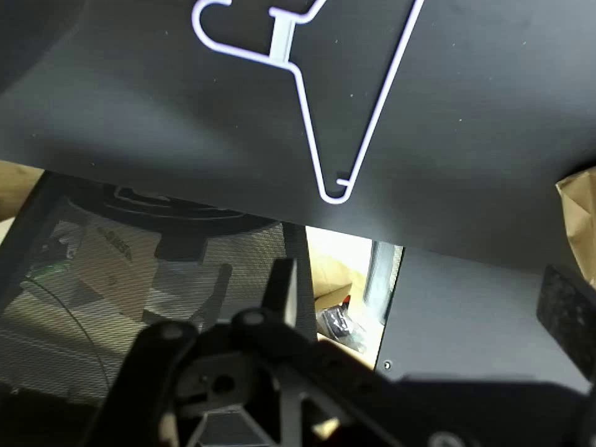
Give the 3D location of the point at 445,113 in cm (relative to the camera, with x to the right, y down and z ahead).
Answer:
(15.8, -11.8, 47.7)

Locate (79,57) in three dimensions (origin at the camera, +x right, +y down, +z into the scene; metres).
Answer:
(-0.223, -0.171, 0.488)

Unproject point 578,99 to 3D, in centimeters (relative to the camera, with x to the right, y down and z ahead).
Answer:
(28.7, -12.8, 44.6)

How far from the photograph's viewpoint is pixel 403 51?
437 mm

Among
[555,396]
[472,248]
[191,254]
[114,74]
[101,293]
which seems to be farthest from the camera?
[191,254]

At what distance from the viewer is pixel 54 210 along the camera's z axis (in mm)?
742

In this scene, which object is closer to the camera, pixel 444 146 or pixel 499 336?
pixel 444 146

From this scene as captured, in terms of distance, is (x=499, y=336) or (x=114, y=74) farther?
(x=499, y=336)

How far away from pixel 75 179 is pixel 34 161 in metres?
0.162

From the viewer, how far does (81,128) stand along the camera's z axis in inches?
21.90

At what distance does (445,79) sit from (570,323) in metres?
0.368

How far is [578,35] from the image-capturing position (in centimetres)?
40.4

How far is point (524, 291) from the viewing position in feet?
2.249

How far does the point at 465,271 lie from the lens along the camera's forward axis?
26.41 inches

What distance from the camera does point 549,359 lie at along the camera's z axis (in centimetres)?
68.8

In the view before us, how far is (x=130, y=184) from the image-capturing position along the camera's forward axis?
613mm

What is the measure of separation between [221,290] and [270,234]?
0.395 ft

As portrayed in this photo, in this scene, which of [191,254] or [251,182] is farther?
[191,254]

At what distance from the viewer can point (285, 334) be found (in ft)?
0.357

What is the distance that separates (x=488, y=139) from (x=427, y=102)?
0.281 ft

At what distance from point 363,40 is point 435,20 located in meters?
0.068

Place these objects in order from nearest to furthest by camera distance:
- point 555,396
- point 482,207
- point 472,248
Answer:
point 555,396 < point 482,207 < point 472,248

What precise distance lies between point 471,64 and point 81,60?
39.7 centimetres
